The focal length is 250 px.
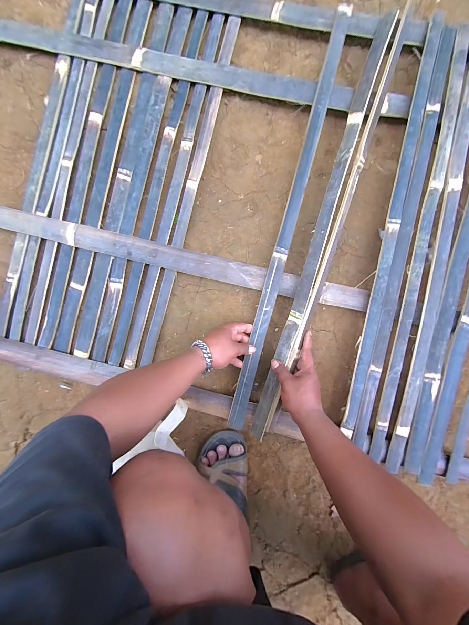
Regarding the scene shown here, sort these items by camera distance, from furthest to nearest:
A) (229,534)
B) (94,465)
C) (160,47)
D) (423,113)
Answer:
(160,47)
(423,113)
(229,534)
(94,465)

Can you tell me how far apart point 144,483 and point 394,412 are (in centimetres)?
48.6

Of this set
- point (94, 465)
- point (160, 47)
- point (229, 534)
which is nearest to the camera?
point (94, 465)

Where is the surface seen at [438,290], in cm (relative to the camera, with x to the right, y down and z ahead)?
(39.5, -4.2, 48.8)

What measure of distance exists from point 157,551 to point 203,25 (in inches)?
34.88

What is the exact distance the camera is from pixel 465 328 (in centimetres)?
48.9

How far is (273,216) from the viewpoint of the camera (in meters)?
0.55

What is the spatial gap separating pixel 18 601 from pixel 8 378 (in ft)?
2.01

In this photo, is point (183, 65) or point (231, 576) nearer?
point (231, 576)

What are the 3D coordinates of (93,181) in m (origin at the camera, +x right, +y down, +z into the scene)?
(-0.317, -0.294, 0.565)

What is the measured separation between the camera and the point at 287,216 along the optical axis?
51.1 centimetres

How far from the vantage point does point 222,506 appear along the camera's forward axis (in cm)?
25.8

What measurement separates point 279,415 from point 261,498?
0.19 meters

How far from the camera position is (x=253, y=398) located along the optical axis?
21.90 inches

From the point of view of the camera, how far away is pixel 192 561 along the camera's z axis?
0.654 ft

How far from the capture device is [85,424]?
250 millimetres

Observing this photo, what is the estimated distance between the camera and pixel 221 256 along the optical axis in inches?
21.95

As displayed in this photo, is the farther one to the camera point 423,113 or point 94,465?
point 423,113

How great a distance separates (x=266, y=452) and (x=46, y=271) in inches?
25.16

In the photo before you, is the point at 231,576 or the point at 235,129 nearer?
the point at 231,576

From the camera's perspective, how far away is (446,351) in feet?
1.61

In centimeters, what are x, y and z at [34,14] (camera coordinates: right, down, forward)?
(-46.6, -69.2, 58.5)

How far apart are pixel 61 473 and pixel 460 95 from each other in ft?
2.76
